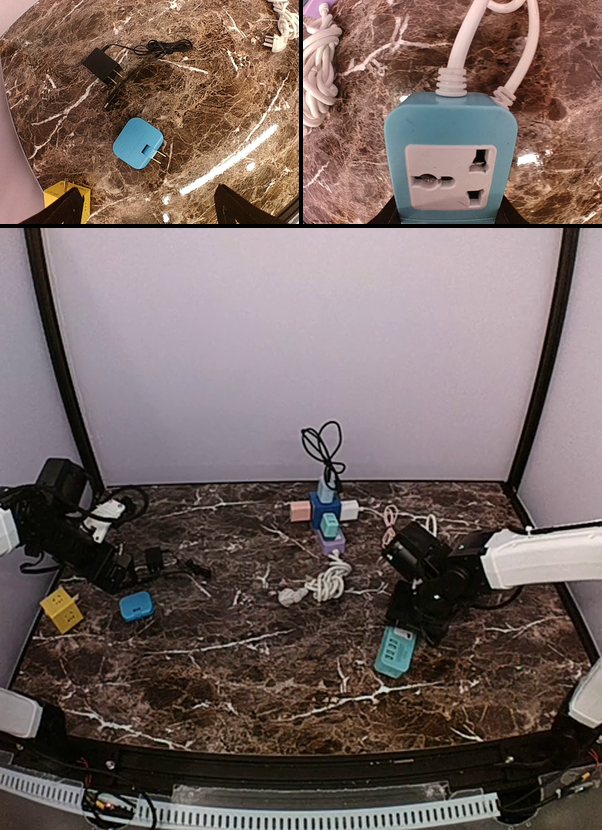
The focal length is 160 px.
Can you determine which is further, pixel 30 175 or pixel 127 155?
pixel 30 175

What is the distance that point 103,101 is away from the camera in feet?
0.804

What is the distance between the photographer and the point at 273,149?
0.707 ft

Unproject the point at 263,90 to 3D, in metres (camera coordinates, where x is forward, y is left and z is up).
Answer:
(0.223, -0.203, 0.038)

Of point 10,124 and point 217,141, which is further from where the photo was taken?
point 10,124

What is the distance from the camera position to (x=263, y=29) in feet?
0.746

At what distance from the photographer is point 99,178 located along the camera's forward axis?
0.239 m

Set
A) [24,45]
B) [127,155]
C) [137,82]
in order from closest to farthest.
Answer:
[127,155] → [137,82] → [24,45]

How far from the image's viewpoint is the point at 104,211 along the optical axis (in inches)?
9.26

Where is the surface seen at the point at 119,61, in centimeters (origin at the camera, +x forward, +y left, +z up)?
(24.6, 4.1, 8.3)

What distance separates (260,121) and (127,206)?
10.35 inches

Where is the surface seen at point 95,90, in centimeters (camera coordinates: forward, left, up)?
(24.7, 7.9, 3.5)

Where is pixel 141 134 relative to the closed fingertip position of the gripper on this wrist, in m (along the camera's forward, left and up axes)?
(0.129, 0.008, 0.024)

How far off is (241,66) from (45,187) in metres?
0.422

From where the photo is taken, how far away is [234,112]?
8.91 inches

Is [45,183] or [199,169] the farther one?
[45,183]

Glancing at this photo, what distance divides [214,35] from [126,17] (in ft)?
0.515

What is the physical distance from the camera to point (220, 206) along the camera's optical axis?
0.081 meters

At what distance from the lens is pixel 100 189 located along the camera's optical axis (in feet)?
0.781

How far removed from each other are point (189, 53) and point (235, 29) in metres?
0.111

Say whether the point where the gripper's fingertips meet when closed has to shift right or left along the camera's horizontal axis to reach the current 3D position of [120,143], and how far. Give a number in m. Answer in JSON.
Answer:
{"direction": "left", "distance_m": 0.038}

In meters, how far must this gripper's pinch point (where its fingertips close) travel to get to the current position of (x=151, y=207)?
0.169

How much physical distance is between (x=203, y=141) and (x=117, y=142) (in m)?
0.127

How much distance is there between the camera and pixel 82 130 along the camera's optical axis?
24.6 centimetres

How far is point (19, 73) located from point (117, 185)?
306 mm

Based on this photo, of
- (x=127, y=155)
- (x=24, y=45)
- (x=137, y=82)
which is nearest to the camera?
(x=127, y=155)

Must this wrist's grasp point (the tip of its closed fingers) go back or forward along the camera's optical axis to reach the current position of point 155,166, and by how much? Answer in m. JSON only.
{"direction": "forward", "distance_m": 0.140}
